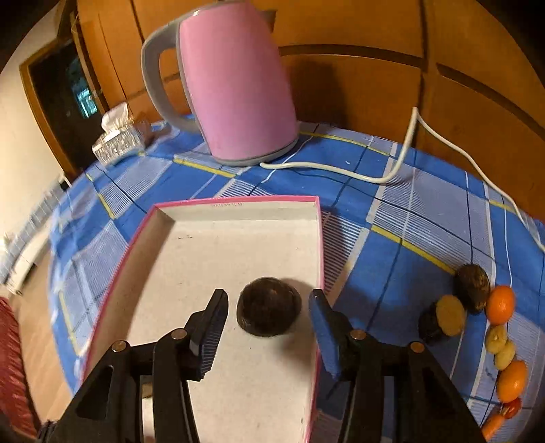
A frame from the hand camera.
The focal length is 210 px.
which is nearer, the dark round fruit located at (269, 312) or the pink-rimmed tray located at (238, 203)
=> The dark round fruit.
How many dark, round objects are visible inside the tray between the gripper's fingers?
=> There is one dark, round object between the gripper's fingers.
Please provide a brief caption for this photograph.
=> Robot gripper above a tray on a table
How far is the pink kettle located at (235, 89) from where the picture was taken? Roughly is fine. Don't use digits.
=> Twenty centimetres.
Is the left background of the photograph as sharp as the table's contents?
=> No, the left background appears blurrier than the objects on the table.
What's the camera depth reading for the spot at (378, 91)? Roughly is fine. Don't use digits.
=> Twenty-five centimetres.
